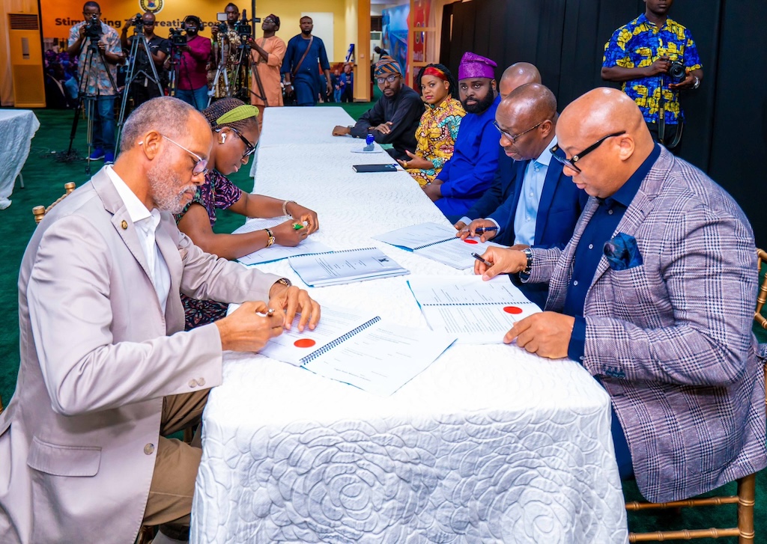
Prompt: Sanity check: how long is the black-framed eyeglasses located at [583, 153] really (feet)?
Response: 0.5 ft

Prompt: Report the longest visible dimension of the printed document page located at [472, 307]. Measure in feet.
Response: 0.9 ft

